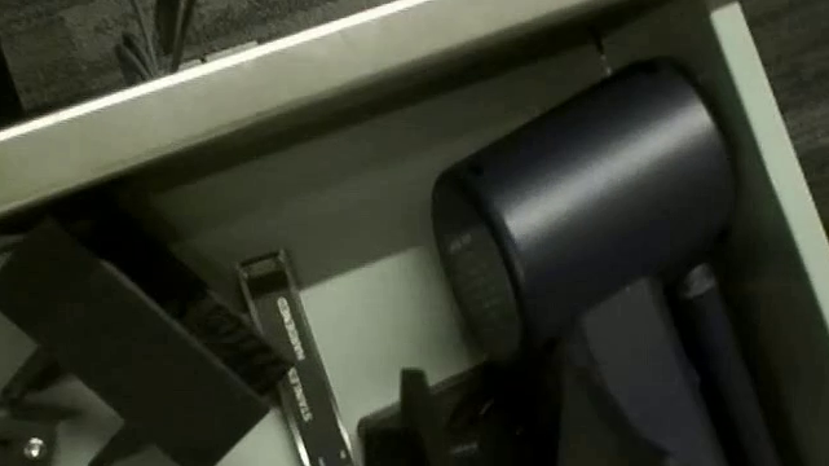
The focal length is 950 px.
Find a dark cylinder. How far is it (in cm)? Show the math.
Position in the image: (589, 201)
Edge pixels: (451, 282), (718, 130)
Size in pixels = sqrt((718 - 451)**2 + (282 - 130)**2) = 307 px
Physical size ~ 8.7 cm
Distance from the camera = focal length * physical size / size in pixels = 950 * 8.7 / 307 = 26.9 cm
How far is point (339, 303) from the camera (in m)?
0.298
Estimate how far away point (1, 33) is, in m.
1.053
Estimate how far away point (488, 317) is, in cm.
28.1
